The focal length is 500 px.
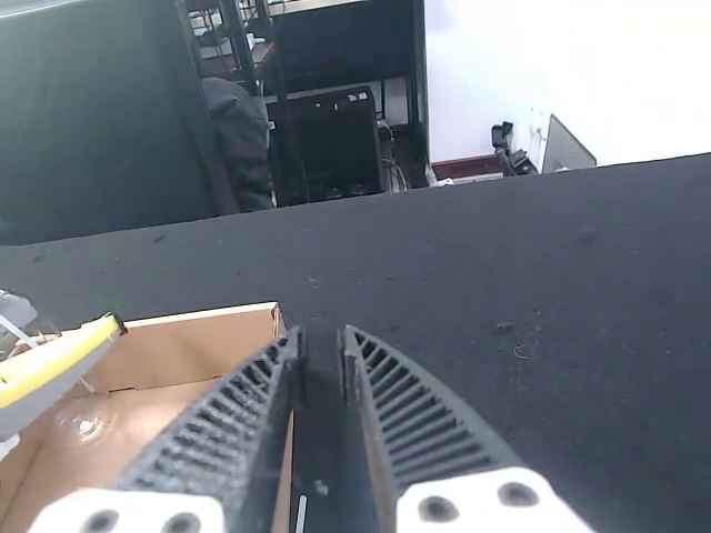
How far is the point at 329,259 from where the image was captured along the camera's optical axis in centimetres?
36.3

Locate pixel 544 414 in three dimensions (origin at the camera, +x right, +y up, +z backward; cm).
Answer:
(9.7, -7.5, -24.9)

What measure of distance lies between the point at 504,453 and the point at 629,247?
0.28m

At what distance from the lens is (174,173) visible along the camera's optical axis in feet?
2.23

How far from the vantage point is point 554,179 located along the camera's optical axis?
395 mm

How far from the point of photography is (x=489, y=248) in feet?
1.14

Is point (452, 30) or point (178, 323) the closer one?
point (178, 323)

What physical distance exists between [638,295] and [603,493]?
0.415 feet

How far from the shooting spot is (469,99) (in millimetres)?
1493

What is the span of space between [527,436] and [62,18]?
0.64 meters

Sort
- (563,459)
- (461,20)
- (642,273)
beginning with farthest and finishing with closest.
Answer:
1. (461,20)
2. (642,273)
3. (563,459)

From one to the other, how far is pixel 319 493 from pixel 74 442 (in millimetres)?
145

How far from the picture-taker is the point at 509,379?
0.27 metres

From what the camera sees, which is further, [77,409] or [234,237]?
[234,237]

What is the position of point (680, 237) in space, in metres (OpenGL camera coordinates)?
(0.215, 0.016, -0.327)

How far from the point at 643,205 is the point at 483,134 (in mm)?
1260

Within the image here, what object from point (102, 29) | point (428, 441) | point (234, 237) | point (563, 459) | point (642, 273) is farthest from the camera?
point (102, 29)

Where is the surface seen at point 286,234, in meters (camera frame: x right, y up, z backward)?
(-0.049, 0.021, -0.394)

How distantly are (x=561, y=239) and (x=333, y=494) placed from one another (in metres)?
0.22

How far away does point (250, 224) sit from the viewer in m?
0.41

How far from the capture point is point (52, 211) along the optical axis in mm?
679

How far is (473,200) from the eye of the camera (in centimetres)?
39.1

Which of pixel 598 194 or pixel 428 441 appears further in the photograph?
pixel 598 194
